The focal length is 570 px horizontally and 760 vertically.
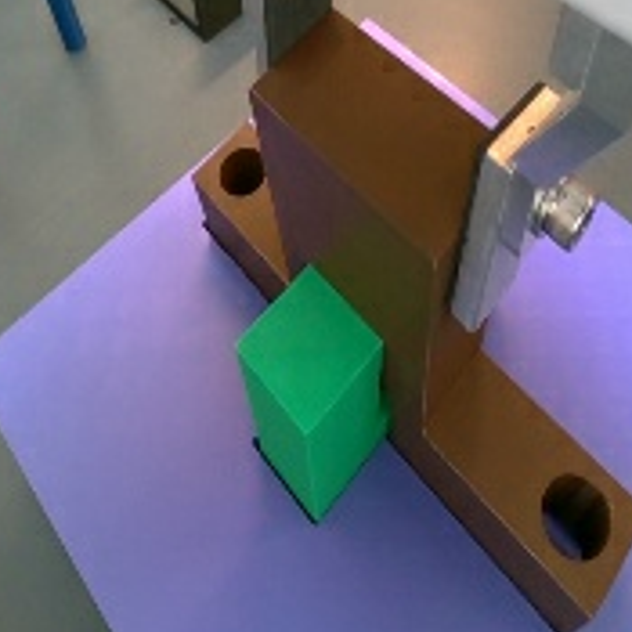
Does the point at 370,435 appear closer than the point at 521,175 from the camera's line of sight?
No

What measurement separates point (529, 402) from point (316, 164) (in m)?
0.100

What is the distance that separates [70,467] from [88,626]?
6.2cm

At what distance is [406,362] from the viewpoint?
0.165 metres

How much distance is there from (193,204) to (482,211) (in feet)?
0.542

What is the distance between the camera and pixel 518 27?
38.2 cm

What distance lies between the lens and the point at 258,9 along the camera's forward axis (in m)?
0.149

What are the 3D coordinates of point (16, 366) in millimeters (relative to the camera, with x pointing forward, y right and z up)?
(225, -116, -15)

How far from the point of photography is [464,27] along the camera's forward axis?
1.262 ft

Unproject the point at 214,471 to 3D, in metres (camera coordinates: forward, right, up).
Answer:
(0.203, -0.036, -0.041)

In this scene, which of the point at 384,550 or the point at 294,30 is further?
the point at 384,550

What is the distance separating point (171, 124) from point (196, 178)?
0.414 ft

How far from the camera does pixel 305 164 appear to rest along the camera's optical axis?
5.94 inches

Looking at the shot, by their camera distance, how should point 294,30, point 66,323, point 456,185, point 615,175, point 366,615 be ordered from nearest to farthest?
point 456,185 → point 294,30 → point 366,615 → point 66,323 → point 615,175

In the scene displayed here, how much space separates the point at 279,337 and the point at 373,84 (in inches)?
2.28

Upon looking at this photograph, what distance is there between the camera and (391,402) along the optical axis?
18.9 centimetres

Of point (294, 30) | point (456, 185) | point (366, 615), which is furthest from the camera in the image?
point (366, 615)

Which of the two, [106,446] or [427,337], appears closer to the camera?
[427,337]

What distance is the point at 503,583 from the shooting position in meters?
0.181

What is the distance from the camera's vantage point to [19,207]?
0.334 metres

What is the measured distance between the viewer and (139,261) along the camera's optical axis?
0.800 ft

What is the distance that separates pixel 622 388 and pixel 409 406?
0.297 ft

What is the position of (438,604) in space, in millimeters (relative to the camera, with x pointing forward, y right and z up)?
(180, 40, -70)
